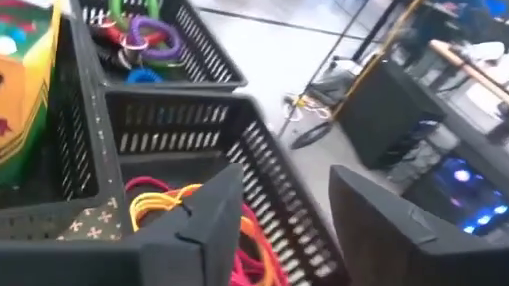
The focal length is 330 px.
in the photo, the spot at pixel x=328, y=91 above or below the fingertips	Above.
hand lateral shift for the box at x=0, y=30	Left 10.8 cm.
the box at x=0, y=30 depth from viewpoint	11.9 cm.
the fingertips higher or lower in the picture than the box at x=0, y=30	Lower.
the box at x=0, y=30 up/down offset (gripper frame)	Up 4.5 cm.
